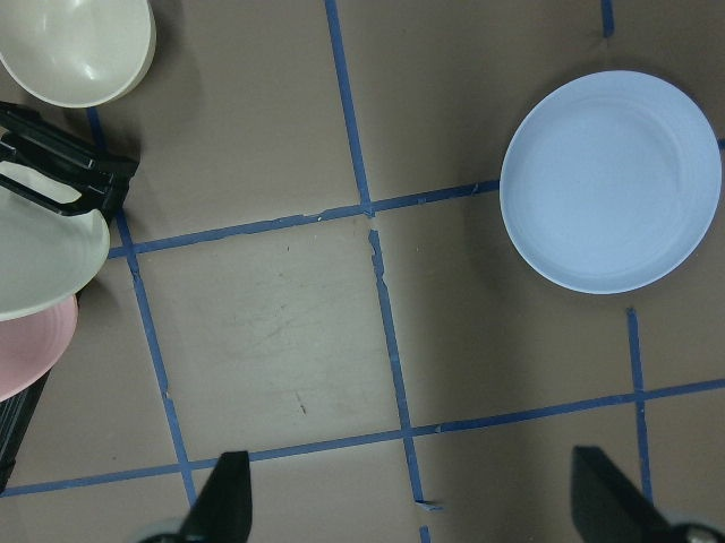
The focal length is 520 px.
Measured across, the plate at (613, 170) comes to 19.9cm.
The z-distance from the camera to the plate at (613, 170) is 49.1cm.
